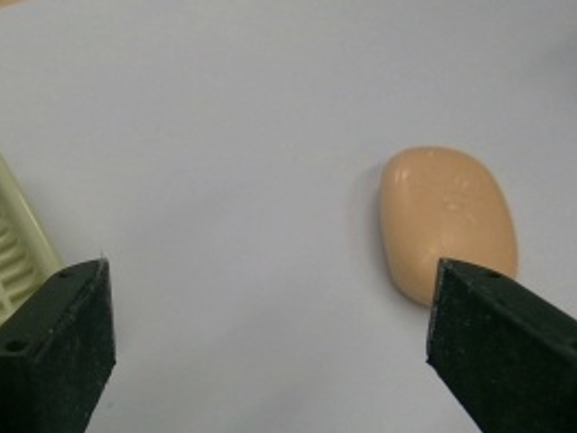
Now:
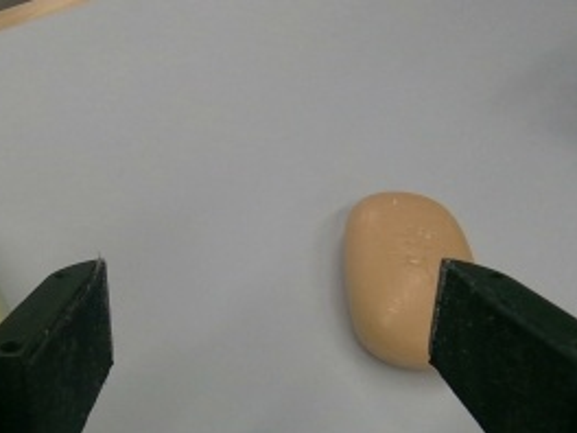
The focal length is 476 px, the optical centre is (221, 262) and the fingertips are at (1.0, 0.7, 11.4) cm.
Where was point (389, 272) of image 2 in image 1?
[426, 216]
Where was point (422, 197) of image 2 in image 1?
[458, 152]
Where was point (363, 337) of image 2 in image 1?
[400, 281]
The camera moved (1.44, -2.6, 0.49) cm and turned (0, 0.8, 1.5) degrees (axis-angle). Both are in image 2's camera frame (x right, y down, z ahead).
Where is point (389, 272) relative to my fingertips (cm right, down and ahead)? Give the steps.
In image 1: (426, 216)
Lens distortion: small
Corrected for the turn = (426, 216) rotated by (0, -0.8, -1.5) degrees = (417, 211)
Disparity in y = 211 − 272 = -61 px
Pixels from centre = 211 − 262 = -51 px
Depth = (focal length × move down − pixels from centre × move ahead) ÷ disparity = (476 × (-2.6) − (-51) × 0.49) ÷ (-61) = (-1237.6 − (-24.99)) ÷ (-61) = -1212.61 ÷ (-61) = 19.9 cm
Right of the camera = (x − centre x) × depth ÷ focal length = (389 − 221) × 19.9 ÷ 476 = 7.0 cm
Down from the camera = (y − centre y) × depth ÷ focal length = (272 − 262) × 19.9 ÷ 476 = 0.4 cm
Offset = (right, down, depth) − fingertips = (7.0, 0.4, 19.9) − (1.0, 0.7, 11.4) = (6.0, -0.3, 8.5) cm
Is that point where the fingertips would close? no
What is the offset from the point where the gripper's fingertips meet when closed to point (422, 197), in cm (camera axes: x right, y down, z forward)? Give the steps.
In image 1: (458, 152)
Lens distortion: small
Corrected for the turn = (458, 152) rotated by (0, -0.8, -1.5) degrees = (447, 147)
Disparity in y = 147 − 197 = -50 px
Pixels from centre = 147 − 262 = -115 px
Depth = (focal length × move down − pixels from centre × move ahead) ÷ disparity = (476 × (-2.6) − (-115) × 0.49) ÷ (-50) = (-1237.6 − (-56.35)) ÷ (-50) = -1181.25 ÷ (-50) = 23.6 cm
Right of the camera = (x − centre x) × depth ÷ focal length = (422 − 221) × 23.6 ÷ 476 = 10.0 cm
Down from the camera = (y − centre y) × depth ÷ focal length = (197 − 262) × 23.6 ÷ 476 = -3.2 cm
Offset = (right, down, depth) − fingertips = (10.0, -3.2, 23.6) − (1.0, 0.7, 11.4) = (9.0, -3.9, 12.2) cm
Is that point where the fingertips would close? no
